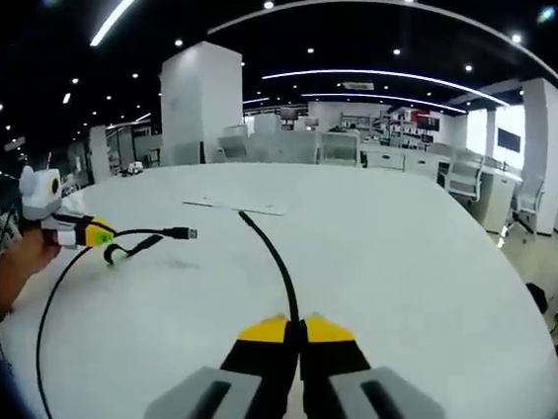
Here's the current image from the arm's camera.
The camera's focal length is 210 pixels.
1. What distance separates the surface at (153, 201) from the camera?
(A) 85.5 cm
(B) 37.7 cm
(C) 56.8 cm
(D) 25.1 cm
C
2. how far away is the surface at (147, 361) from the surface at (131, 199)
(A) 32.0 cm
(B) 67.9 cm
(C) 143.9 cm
B
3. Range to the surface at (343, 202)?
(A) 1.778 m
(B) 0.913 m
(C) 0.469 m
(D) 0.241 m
C
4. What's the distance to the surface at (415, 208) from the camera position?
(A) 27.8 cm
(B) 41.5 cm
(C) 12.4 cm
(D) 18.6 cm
B
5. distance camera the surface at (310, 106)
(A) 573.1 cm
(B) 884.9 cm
A
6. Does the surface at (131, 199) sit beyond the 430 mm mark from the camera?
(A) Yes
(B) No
A
